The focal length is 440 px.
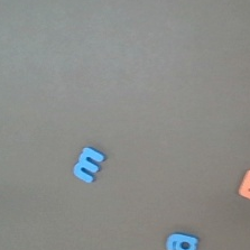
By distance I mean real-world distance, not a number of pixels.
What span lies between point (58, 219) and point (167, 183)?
0.136 m

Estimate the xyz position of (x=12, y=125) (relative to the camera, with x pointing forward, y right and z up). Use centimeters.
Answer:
(52.8, -12.4, -0.1)

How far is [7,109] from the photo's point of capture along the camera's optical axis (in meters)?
0.527

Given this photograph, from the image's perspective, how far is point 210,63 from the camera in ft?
1.541

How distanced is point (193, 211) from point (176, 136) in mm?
89

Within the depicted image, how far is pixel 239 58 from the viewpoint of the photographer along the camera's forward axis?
46.2 cm

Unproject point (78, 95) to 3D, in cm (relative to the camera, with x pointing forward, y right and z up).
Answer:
(50.7, -4.9, 3.2)

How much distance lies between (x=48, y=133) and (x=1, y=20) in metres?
0.133

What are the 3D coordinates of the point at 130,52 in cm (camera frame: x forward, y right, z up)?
(48.8, 0.8, 7.9)

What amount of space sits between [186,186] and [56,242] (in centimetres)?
17.0

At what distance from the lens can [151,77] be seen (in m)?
0.486

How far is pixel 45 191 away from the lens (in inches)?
20.75

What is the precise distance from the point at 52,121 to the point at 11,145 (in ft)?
0.183

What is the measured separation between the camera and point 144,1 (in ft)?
1.575

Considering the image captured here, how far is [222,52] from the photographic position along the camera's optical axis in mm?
465

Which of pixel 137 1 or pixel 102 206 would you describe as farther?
pixel 102 206

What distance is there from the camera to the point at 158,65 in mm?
483

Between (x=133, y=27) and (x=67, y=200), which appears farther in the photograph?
(x=67, y=200)

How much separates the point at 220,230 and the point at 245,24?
0.761 feet

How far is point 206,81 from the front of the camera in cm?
47.2
